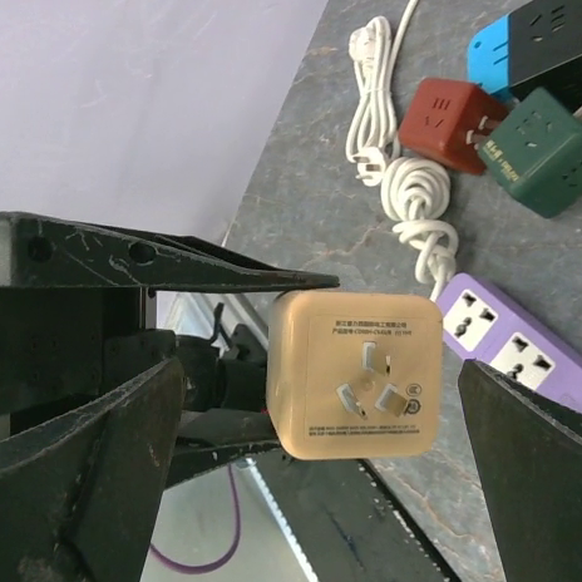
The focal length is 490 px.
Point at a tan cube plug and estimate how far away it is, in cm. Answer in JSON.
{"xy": [356, 374], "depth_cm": 16.3}
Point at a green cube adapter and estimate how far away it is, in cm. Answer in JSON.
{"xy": [553, 149], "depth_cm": 29.7}
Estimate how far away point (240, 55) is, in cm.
67.9
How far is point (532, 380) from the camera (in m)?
0.306
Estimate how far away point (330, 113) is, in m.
0.578
